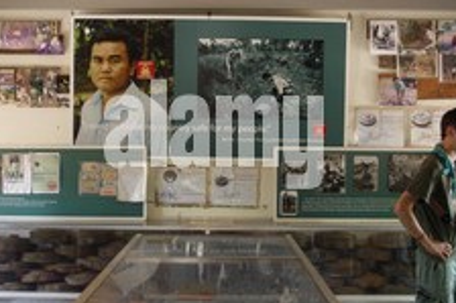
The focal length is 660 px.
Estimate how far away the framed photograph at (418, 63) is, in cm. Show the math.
Endpoints: (399, 63), (437, 63)
Real span ≈ 31.9 cm
Span in the image = 437 - 399 = 38 px
Distance = focal length * real span / span in the image = 660 * 31.9 / 38 = 554.1 cm
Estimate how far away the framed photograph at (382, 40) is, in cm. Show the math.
Endpoints: (384, 19), (384, 55)
Real span ≈ 29.6 cm
Span in the image = 55 - 19 = 36 px
Distance = focal length * real span / span in the image = 660 * 29.6 / 36 = 542.7 cm
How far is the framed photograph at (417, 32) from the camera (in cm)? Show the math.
Endpoints: (399, 34), (435, 34)
Real span ≈ 29.5 cm
Span in the image = 435 - 399 = 36 px
Distance = focal length * real span / span in the image = 660 * 29.5 / 36 = 540.8 cm
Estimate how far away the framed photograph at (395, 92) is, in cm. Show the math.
Endpoints: (379, 91), (417, 91)
Real span ≈ 31.8 cm
Span in the image = 417 - 379 = 38 px
Distance = focal length * real span / span in the image = 660 * 31.8 / 38 = 552.3 cm
